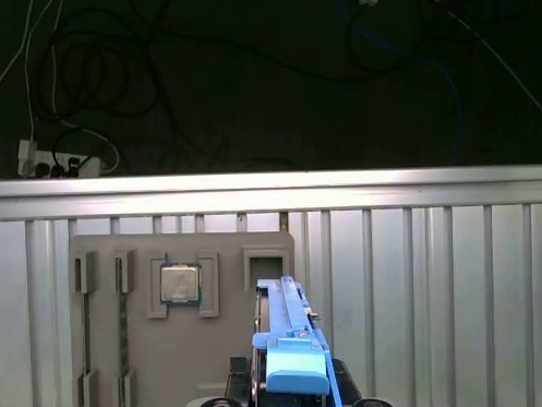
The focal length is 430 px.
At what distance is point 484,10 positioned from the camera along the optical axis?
129.3cm

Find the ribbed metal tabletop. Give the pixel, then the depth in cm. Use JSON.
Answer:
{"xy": [461, 304], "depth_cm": 42.3}

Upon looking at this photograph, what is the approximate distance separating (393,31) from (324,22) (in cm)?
20.5

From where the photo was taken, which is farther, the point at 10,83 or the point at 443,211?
the point at 10,83

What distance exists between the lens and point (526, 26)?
1.302 metres

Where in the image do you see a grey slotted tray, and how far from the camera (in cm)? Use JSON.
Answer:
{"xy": [190, 358], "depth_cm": 39.8}

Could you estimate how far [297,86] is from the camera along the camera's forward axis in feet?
4.146

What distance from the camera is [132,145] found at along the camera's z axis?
4.065ft

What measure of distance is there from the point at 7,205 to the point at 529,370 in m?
0.534

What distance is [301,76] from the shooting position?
1264mm

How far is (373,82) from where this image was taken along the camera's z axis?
50.29 inches

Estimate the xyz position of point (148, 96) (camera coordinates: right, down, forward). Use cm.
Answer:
(-35.2, -30.8, 124.1)

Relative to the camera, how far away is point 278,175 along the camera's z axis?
413 mm

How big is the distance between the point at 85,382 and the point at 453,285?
0.355 metres

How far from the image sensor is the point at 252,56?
1255 millimetres

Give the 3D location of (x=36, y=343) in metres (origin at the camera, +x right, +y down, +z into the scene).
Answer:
(-0.223, 0.133, 0.401)

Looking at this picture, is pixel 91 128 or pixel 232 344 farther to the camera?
pixel 91 128

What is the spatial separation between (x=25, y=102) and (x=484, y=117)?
1.350 metres

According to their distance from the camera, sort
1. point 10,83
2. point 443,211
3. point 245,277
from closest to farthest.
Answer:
point 245,277, point 443,211, point 10,83
